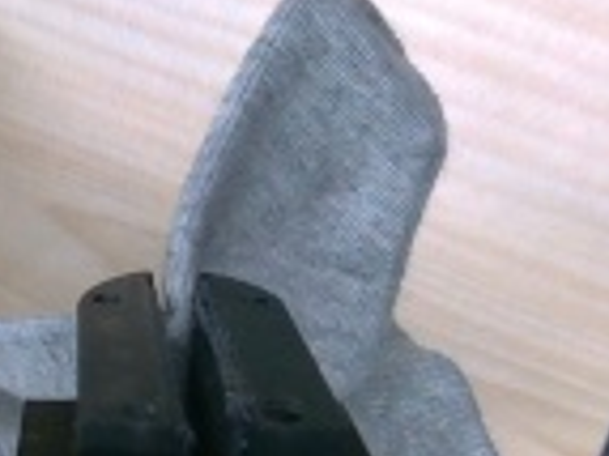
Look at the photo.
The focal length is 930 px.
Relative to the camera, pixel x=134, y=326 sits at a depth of 0.099 meters.
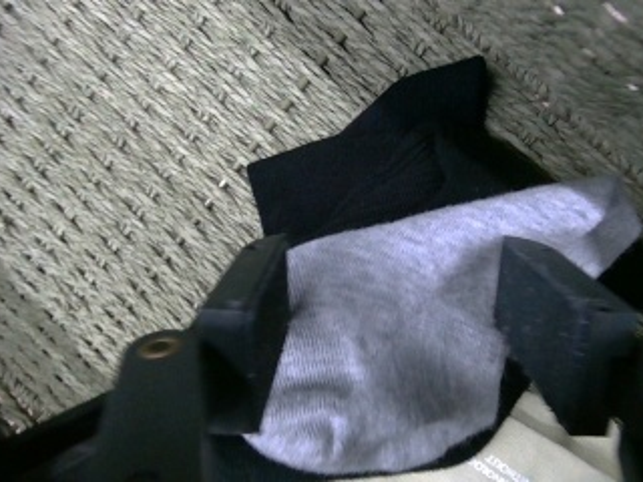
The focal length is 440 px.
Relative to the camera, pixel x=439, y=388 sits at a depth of 0.100 meters.
